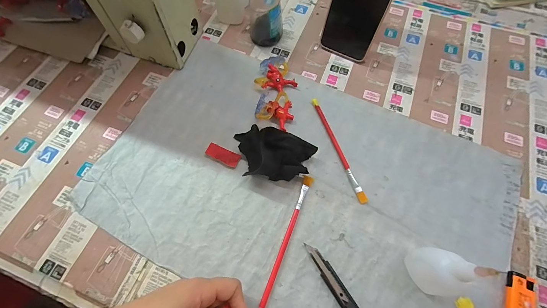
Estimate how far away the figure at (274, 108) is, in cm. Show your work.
Opposite edges: (282, 91), (282, 130)
True span across the view ≈ 5.3 cm
Apparent span = 130 - 91 = 39 px
Focal length ≈ 260 px
Depth = focal length × true span / apparent span = 260 × 5.3 / 39 = 35.3 cm
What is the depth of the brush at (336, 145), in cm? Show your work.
Opposite edges: (313, 99), (364, 203)
True span across the view ≈ 15.2 cm
Apparent span = √((364 - 313)² + (203 - 99)²) = 116 px
Depth = focal length × true span / apparent span = 260 × 15.2 / 116 = 34.1 cm
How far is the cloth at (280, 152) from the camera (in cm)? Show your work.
Opposite edges: (233, 136), (317, 150)
True span across the view ≈ 10.4 cm
Apparent span = √((317 - 233)² + (150 - 136)²) = 85 px
Depth = focal length × true span / apparent span = 260 × 10.4 / 85 = 31.8 cm
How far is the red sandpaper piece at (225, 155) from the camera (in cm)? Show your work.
Opposite edges: (206, 148), (238, 162)
True span across the view ≈ 4.4 cm
Apparent span = √((238 - 206)² + (162 - 148)²) = 35 px
Depth = focal length × true span / apparent span = 260 × 4.4 / 35 = 32.7 cm
